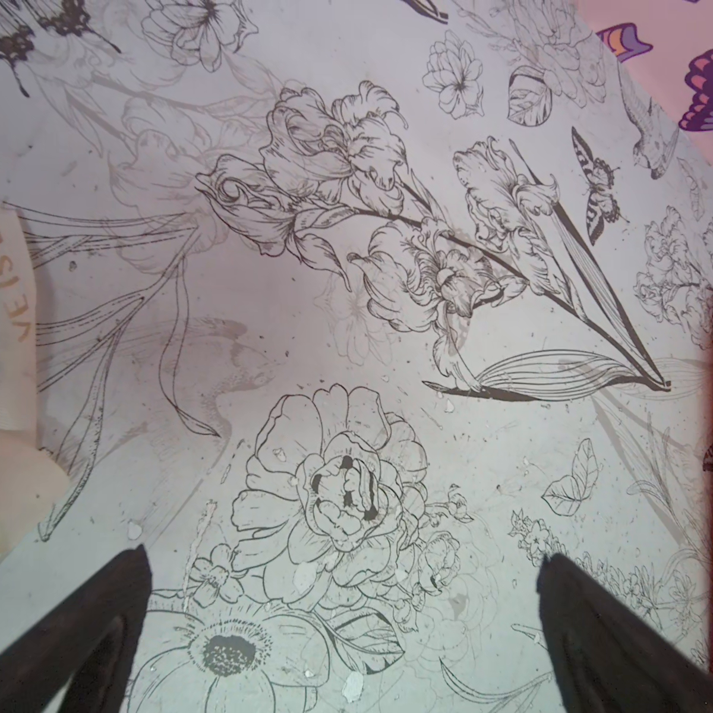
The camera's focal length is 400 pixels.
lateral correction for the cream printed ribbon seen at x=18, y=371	left
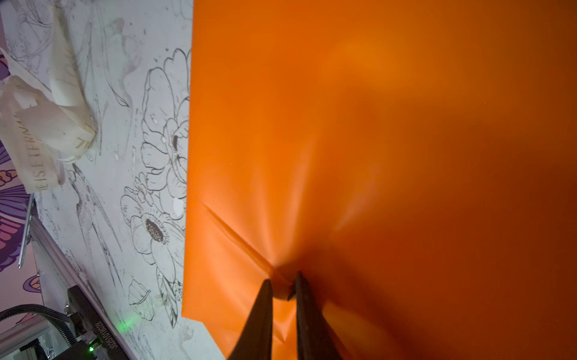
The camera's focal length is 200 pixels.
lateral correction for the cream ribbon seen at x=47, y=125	left
